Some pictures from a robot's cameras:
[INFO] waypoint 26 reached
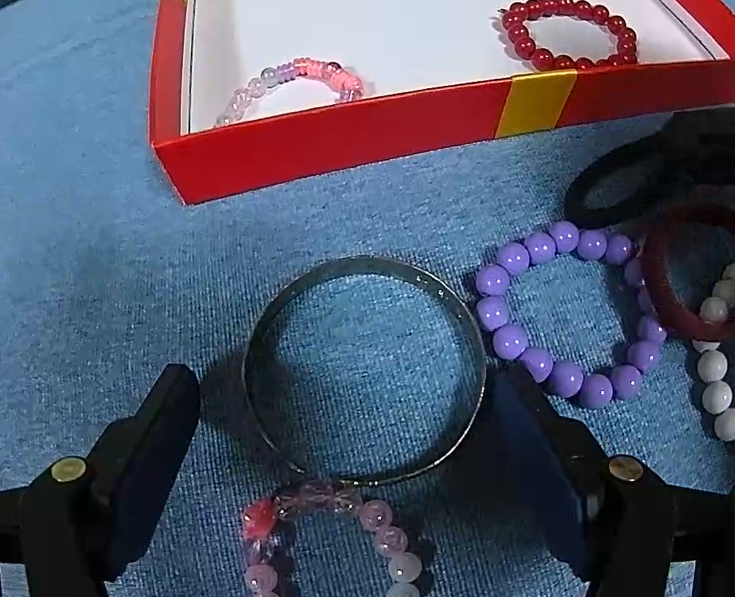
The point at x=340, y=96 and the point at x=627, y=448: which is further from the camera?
The point at x=340, y=96.
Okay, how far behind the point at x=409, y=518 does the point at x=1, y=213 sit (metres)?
Around 0.048 meters.
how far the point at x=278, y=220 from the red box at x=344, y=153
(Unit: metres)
Around 0.030 meters.
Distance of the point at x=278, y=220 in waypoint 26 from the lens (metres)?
Around 0.151 meters.
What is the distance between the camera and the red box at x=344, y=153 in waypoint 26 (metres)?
Around 0.152 meters.
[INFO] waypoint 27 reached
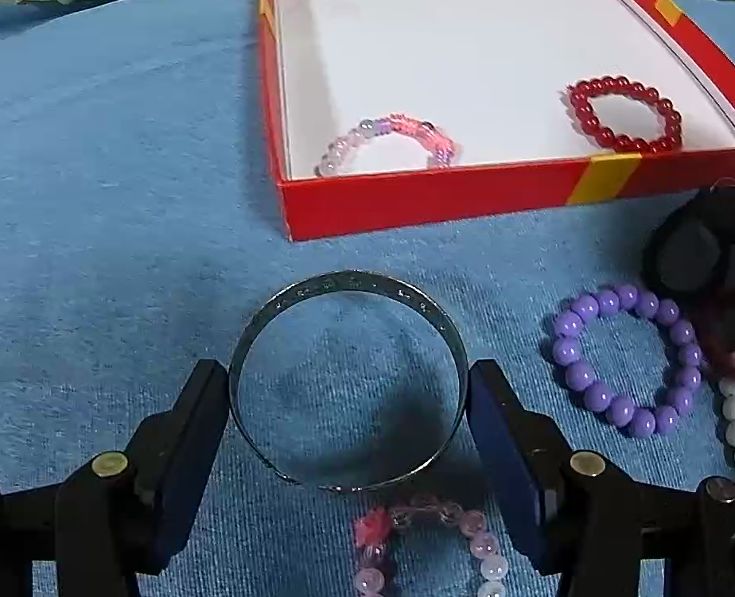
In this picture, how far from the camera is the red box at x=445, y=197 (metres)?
Around 0.169 meters.
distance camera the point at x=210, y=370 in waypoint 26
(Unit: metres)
Around 0.130 meters.
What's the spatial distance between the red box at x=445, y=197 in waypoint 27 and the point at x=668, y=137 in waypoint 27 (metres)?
Around 0.133 meters.
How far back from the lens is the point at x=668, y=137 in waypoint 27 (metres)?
Around 0.200 meters.
